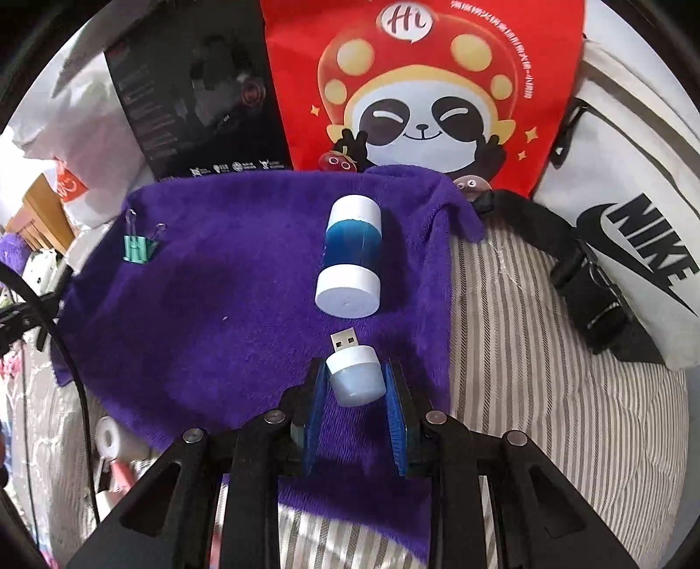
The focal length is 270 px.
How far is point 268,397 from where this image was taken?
140 mm

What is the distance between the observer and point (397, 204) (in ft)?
0.610

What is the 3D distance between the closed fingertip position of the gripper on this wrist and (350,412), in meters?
0.026

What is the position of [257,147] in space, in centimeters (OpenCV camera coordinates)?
(-9.7, -14.9, 22.4)

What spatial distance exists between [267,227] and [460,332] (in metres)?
0.167

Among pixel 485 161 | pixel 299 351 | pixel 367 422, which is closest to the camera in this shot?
pixel 367 422

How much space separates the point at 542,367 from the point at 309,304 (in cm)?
16.1

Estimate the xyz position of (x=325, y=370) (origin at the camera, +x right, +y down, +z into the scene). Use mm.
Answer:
(-13, 32, 115)

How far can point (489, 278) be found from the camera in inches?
7.12

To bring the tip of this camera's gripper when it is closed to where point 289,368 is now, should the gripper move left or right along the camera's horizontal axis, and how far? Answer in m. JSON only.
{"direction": "left", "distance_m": 0.039}

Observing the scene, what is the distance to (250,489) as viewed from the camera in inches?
1.80

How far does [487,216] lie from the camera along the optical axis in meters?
0.192

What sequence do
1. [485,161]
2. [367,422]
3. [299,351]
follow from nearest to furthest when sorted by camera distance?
1. [367,422]
2. [299,351]
3. [485,161]

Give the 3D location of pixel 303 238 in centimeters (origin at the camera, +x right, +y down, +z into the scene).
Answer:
(-3.9, -4.5, 19.9)

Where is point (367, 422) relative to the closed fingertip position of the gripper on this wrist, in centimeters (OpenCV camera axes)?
(0.5, 2.9, 0.2)

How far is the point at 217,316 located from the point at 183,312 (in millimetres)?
33

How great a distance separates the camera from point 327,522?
0.346ft

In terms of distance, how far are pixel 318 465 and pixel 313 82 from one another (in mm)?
249

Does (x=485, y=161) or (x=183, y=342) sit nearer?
(x=183, y=342)

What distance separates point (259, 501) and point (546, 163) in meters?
0.275

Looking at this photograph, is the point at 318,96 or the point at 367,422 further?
the point at 318,96

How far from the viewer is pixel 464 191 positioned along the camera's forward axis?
8.15 inches

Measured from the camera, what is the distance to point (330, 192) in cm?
19.4

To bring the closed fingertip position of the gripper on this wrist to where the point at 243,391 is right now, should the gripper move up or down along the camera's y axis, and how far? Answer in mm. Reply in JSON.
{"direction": "down", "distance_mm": 19}

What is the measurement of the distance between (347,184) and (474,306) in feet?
0.416

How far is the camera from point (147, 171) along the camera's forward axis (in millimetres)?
257

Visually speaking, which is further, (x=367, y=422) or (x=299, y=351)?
(x=299, y=351)
